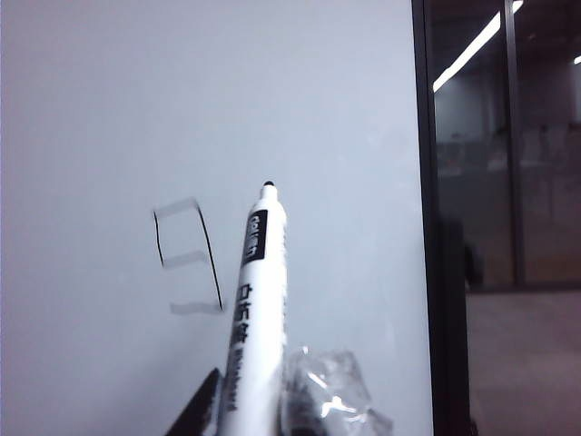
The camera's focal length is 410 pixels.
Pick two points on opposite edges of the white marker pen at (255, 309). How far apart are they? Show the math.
Real size ≈ 1.4 cm
Edges: (234, 307), (284, 312)
Size in pixels = √((284 - 234)² + (312 - 307)²) = 50 px
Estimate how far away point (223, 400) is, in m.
0.086
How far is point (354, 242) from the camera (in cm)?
44.2
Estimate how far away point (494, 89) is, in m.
2.690
